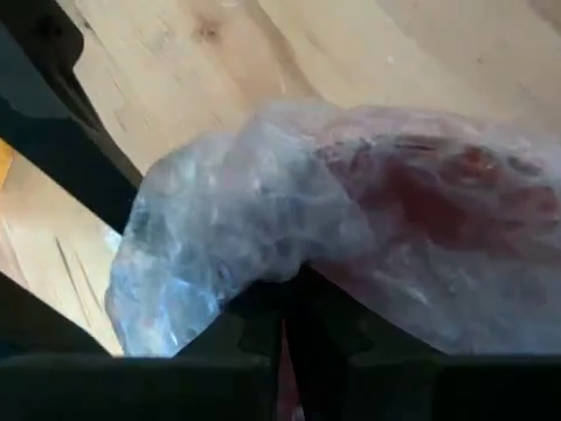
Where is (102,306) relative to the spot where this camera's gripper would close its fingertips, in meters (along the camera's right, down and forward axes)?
(-0.109, 0.039, 0.109)

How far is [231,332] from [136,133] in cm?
19.1

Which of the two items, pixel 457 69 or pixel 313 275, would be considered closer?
pixel 313 275

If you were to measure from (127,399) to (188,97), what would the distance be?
0.662 ft

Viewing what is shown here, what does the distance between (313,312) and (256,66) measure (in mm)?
163

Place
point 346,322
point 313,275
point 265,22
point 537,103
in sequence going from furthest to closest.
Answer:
point 265,22, point 537,103, point 313,275, point 346,322

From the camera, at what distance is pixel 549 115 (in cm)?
16.4

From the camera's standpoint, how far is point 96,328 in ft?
0.716

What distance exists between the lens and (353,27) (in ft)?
0.624

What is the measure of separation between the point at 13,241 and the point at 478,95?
0.288m

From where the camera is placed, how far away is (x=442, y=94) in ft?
0.579

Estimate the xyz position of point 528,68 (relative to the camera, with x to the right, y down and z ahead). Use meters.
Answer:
(0.105, -0.060, 0.168)

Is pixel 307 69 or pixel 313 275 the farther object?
pixel 307 69

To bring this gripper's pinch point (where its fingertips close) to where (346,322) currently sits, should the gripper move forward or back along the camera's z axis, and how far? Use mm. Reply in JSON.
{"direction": "back", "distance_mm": 41}

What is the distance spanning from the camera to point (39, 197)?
240 millimetres

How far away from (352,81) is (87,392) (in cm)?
18.2

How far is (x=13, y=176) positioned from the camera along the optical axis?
0.814 feet

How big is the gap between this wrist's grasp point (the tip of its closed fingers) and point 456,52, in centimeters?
13.6

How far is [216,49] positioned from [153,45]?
0.044 metres

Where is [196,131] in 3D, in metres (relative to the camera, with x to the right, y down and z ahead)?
(-0.047, -0.044, 0.211)

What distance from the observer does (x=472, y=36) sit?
0.175 metres

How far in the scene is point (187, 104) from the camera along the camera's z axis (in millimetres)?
214

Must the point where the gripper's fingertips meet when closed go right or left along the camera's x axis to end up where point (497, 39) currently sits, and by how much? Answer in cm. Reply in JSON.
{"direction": "right", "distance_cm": 9.2}

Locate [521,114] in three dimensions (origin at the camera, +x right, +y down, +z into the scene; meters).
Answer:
(0.102, -0.041, 0.167)

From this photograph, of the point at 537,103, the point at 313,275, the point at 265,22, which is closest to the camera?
the point at 313,275

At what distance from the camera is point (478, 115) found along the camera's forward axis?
0.564 ft

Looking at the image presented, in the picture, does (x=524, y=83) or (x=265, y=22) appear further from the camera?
(x=265, y=22)
